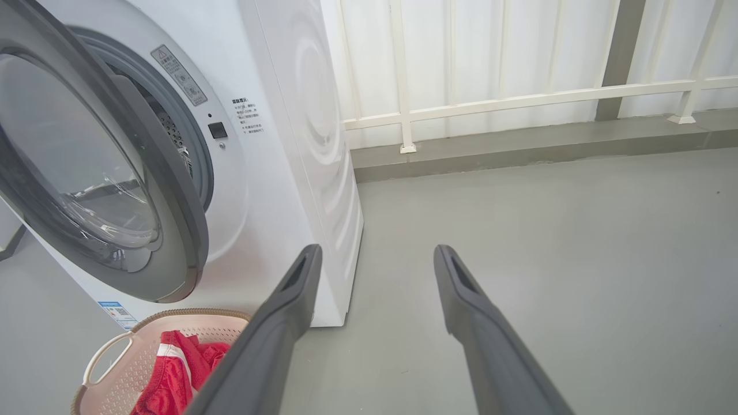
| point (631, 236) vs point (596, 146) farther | point (596, 146) |
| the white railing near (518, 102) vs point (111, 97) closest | point (111, 97) |
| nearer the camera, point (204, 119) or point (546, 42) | point (204, 119) |
